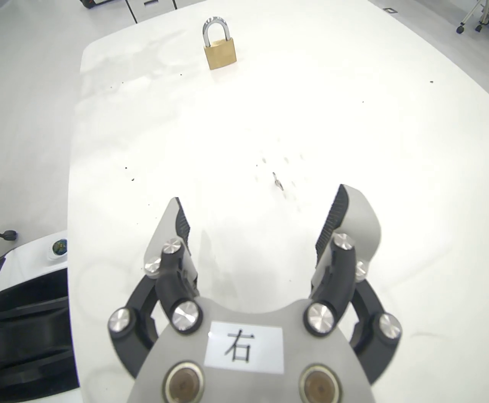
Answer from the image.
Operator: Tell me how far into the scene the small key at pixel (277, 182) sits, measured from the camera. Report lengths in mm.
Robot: 195 millimeters, roughly.
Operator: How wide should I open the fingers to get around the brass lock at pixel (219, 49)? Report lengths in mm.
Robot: I'd put it at 41 millimeters.
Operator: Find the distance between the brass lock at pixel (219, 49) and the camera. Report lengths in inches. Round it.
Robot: 10 inches or so.
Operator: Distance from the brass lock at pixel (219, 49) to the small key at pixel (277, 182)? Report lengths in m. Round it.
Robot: 0.22 meters
